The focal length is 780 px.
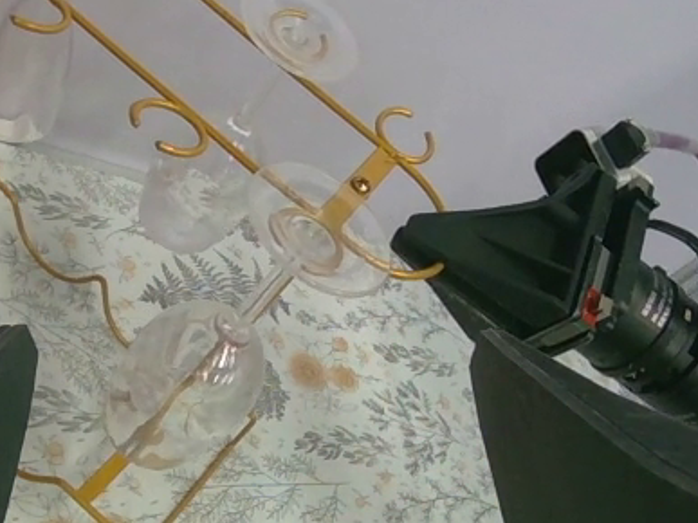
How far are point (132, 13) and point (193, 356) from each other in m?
0.385

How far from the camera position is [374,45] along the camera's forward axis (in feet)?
2.328

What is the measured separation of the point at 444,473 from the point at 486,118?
354 mm

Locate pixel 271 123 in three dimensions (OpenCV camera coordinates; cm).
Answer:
(-7.8, -13.7, 76.2)

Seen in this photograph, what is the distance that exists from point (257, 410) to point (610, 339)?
361 mm

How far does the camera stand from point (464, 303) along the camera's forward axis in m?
0.378

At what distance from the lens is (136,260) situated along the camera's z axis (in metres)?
0.694

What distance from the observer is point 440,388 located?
817 millimetres

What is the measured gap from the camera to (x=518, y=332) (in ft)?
1.235

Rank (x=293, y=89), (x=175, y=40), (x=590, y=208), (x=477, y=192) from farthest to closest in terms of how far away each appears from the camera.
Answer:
(x=477, y=192), (x=293, y=89), (x=175, y=40), (x=590, y=208)

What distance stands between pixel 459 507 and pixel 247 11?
516 millimetres

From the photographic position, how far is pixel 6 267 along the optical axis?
614 millimetres

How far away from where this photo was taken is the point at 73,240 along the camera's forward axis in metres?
0.668

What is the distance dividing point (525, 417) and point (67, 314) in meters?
0.560

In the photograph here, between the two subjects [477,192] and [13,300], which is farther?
[477,192]

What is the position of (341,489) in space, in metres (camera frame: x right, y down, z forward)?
(-0.008, 0.195, 0.671)

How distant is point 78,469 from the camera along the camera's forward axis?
1.802 ft

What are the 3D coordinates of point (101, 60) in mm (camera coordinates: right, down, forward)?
(-223, -181, 674)

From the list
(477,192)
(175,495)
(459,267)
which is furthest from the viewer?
(477,192)

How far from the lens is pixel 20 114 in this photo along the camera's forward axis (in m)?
0.683

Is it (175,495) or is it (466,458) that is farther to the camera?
(466,458)

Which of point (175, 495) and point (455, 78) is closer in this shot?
point (175, 495)

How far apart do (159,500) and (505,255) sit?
0.343 m
